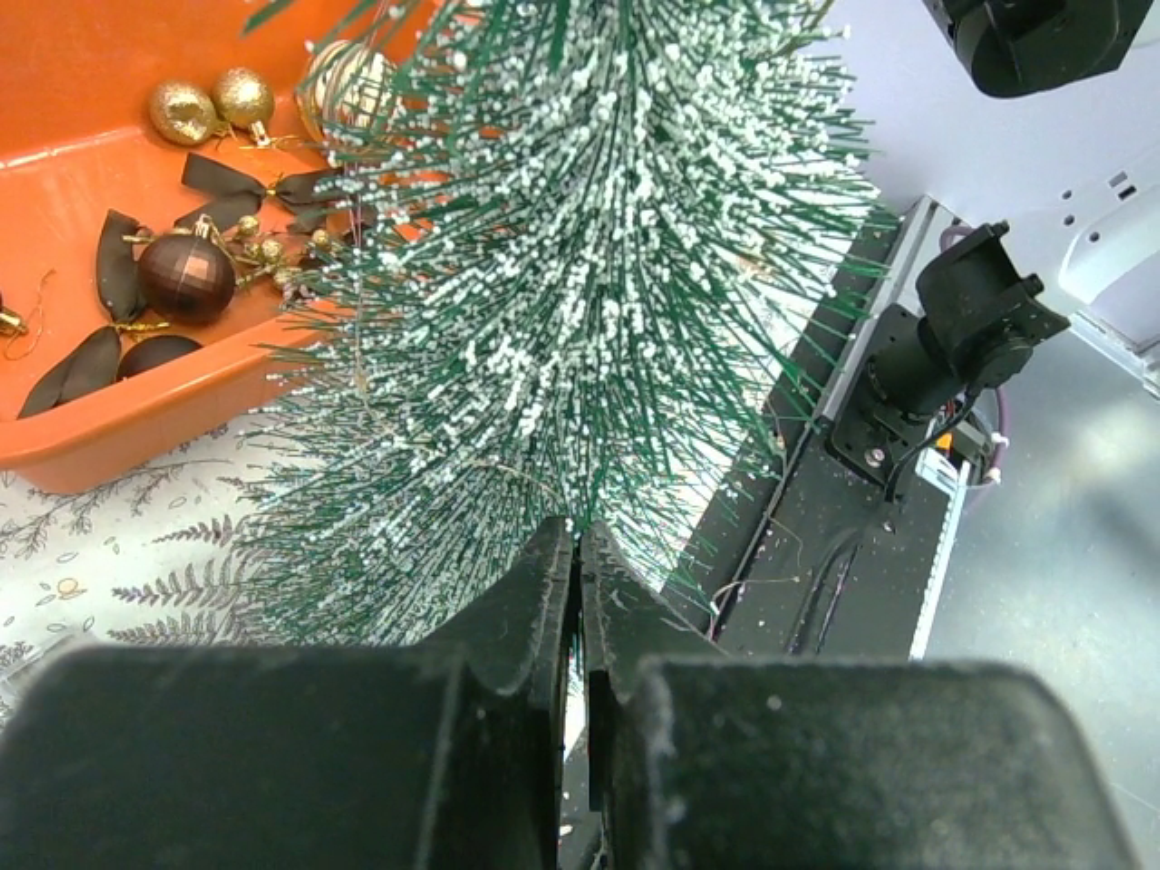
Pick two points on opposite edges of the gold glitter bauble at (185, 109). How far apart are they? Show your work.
Real span ~ 3.7 cm
Opposite edges: (161, 134), (202, 93)
Apparent span = sqrt((202 - 161)**2 + (134 - 93)**2) = 58 px
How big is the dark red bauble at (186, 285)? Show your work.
Real span ~ 4.7 cm
Opposite edges: (186, 236), (186, 323)
Apparent span = 323 - 236 = 87 px
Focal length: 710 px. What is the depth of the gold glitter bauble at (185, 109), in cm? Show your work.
Distance from the camera = focal length * real span / apparent span = 710 * 3.7 / 58 = 45.3 cm
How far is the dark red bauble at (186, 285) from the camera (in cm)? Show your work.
Distance from the camera = focal length * real span / apparent span = 710 * 4.7 / 87 = 38.4 cm
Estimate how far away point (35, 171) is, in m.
0.416
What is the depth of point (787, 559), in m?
0.466
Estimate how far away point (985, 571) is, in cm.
51.6
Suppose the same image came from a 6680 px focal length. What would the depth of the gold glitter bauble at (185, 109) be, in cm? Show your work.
Distance from the camera = focal length * real span / apparent span = 6680 * 3.7 / 58 = 426.1 cm
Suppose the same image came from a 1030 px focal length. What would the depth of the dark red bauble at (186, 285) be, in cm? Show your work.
Distance from the camera = focal length * real span / apparent span = 1030 * 4.7 / 87 = 55.6 cm
